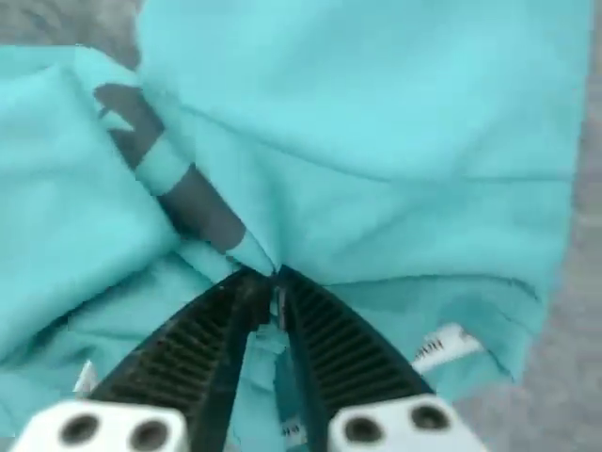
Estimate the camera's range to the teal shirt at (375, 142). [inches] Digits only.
4.7
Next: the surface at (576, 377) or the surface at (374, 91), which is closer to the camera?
surface at (374, 91)
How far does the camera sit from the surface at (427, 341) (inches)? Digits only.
5.5
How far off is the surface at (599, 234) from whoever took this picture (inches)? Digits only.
5.3
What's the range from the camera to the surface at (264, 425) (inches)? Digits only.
5.9
